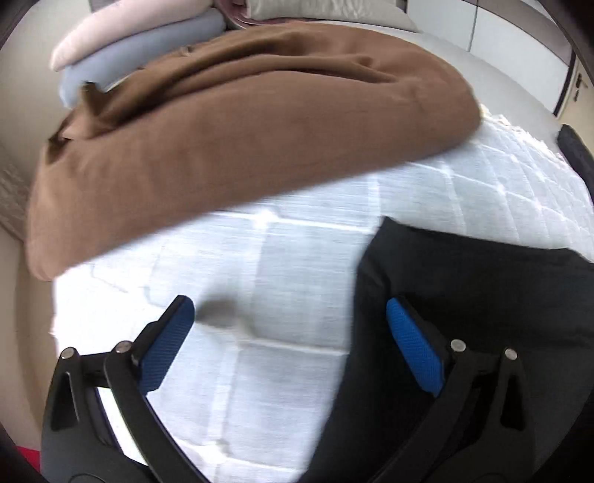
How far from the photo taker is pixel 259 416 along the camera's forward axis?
86 mm

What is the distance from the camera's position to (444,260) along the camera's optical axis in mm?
113

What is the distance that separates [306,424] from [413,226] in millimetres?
130

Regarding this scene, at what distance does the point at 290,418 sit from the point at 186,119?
7.36 inches

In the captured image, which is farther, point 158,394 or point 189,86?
point 189,86

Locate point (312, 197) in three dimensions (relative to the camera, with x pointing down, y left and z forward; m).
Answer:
(-0.026, -0.015, 0.146)

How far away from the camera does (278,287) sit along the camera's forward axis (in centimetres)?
12.0

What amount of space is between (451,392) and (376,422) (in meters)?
0.06

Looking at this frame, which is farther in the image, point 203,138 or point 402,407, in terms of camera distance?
point 203,138

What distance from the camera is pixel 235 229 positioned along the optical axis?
139mm

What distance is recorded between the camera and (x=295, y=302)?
0.12m

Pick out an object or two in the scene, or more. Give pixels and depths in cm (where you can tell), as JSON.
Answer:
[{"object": "black fabric garment", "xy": [483, 297]}, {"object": "pale quilted bedspread", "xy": [304, 282], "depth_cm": 12.0}]

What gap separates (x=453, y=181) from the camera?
14.5cm

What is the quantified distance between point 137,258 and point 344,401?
155 millimetres

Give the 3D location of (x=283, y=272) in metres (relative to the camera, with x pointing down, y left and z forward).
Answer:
(0.019, 0.003, 0.124)

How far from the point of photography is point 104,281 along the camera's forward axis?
12.8 cm

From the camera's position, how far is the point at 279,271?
4.90 inches
